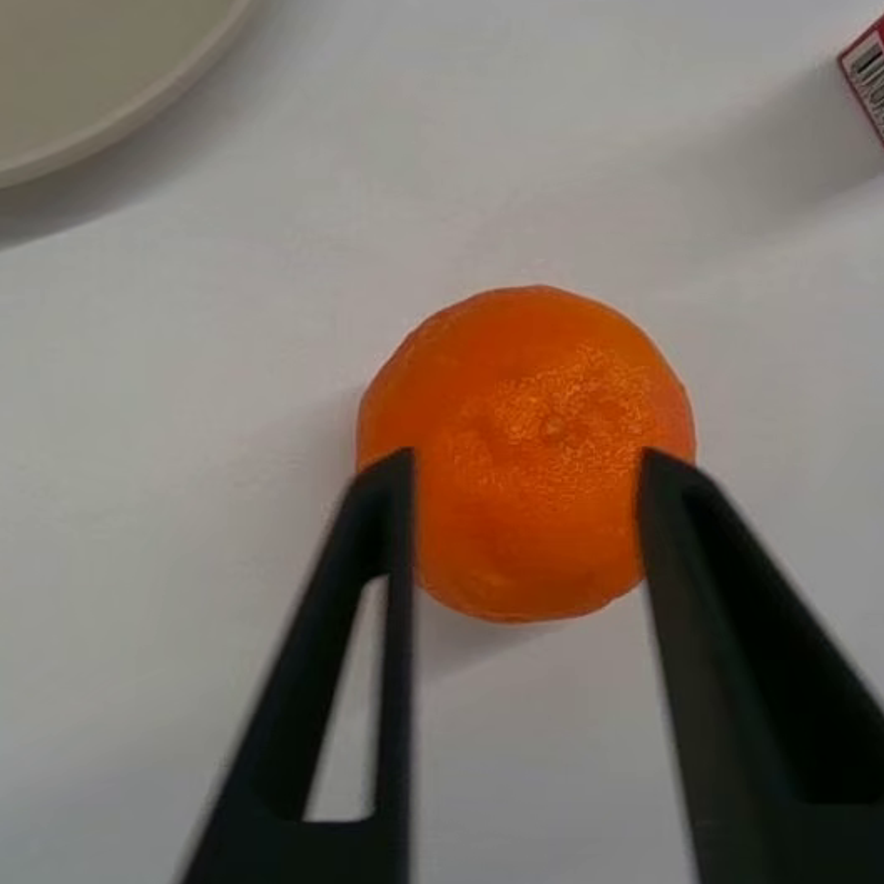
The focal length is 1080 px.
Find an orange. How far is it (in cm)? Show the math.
Pixel: (527, 393)
Opposite edges: (455, 304), (613, 599)
Size in pixels = √((613 − 455)² + (599 − 304)²) = 335 px
Physical size ≈ 6.8 cm
Depth = focal length × physical size / size in pixels = 1080 × 6.8 / 335 = 21.9 cm
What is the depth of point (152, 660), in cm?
26.8
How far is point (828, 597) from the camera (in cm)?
29.4
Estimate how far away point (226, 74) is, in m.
0.273
